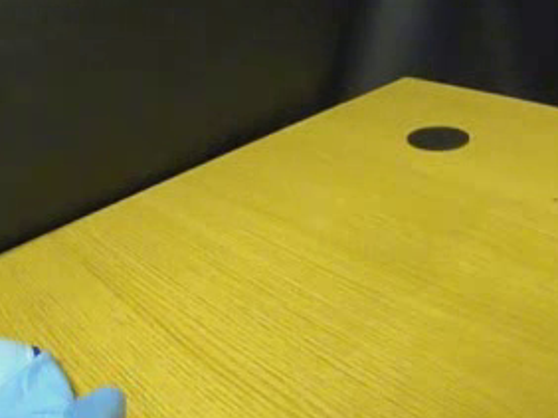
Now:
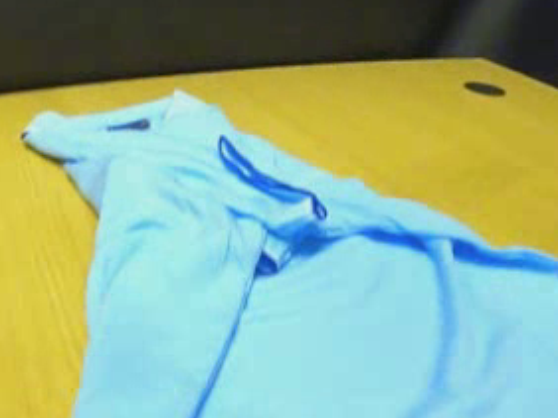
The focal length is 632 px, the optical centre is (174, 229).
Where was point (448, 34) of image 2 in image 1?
[354, 60]
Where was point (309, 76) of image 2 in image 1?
[186, 205]
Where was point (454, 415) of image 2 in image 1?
out of view
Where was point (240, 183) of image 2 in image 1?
out of view
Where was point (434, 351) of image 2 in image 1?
out of view
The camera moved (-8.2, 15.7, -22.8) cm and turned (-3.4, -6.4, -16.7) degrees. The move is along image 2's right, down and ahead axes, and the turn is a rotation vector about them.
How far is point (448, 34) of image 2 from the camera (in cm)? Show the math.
Same point in image 1: (354, 60)
Lens distortion: too large to triangulate
Depth ≈ 76.2 cm
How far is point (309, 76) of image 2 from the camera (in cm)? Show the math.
Same point in image 1: (186, 205)
Lens distortion: too large to triangulate
Depth ≈ 67.0 cm
